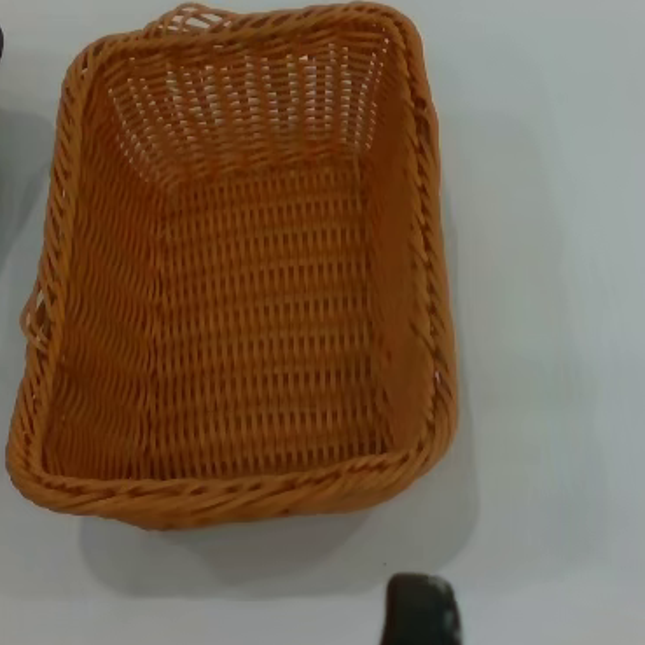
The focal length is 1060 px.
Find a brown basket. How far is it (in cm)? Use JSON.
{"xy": [236, 280], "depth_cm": 56.9}
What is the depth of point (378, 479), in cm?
42.6
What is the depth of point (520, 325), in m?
0.543
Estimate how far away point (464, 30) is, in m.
0.659
